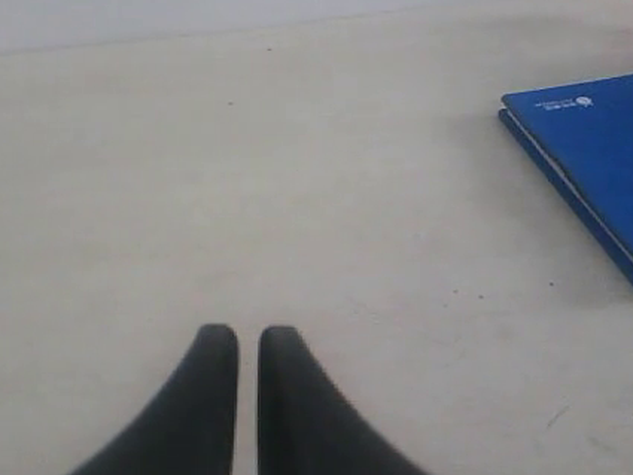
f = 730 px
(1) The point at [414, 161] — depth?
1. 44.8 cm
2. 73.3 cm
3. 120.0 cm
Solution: 1.
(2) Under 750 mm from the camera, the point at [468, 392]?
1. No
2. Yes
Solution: 2.
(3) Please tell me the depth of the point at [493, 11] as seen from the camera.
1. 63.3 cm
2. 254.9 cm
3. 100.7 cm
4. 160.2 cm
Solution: 1.
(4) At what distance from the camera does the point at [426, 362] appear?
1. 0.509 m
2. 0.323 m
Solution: 2.
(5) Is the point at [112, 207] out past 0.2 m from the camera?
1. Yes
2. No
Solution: 1.
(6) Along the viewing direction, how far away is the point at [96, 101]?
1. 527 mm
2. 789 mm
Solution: 1.
